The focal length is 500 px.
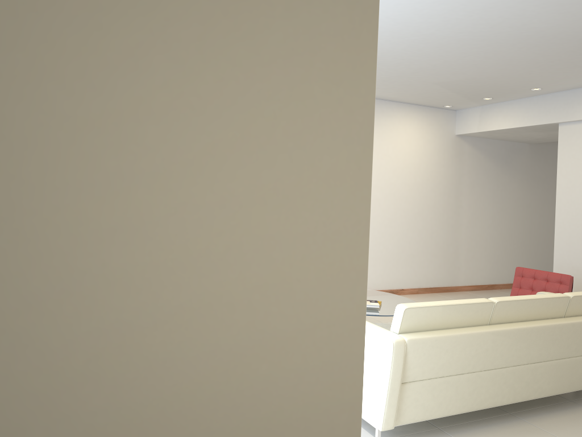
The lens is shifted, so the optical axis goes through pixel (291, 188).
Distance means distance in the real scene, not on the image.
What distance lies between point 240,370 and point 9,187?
52 cm

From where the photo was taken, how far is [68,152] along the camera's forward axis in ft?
2.72

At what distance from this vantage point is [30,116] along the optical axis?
804mm

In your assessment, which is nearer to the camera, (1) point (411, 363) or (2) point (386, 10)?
(1) point (411, 363)

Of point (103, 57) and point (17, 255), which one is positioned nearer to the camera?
point (17, 255)

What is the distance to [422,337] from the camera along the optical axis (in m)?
3.11

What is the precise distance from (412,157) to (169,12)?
7896 millimetres

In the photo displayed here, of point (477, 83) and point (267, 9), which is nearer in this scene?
point (267, 9)

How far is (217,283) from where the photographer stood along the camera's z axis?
3.09ft

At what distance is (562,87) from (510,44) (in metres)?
2.31

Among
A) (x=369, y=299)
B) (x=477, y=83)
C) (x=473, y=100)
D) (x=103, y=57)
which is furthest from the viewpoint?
(x=473, y=100)

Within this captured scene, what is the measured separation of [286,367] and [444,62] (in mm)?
5474

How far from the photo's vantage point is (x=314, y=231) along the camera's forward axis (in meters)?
1.03

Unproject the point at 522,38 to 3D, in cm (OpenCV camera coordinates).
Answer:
(224, -146, 489)

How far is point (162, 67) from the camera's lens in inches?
35.2

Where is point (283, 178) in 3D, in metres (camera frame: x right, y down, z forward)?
(-0.02, -0.02, 1.00)

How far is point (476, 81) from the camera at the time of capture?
6707mm

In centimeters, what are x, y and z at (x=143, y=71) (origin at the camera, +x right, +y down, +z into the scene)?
(-26, -20, 88)

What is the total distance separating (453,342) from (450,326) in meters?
0.13

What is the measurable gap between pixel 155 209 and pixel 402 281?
26.0 feet

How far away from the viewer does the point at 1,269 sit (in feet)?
2.59

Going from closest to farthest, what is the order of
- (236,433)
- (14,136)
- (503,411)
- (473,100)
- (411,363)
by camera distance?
(14,136) < (236,433) < (411,363) < (503,411) < (473,100)

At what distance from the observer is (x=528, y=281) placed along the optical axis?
6053mm
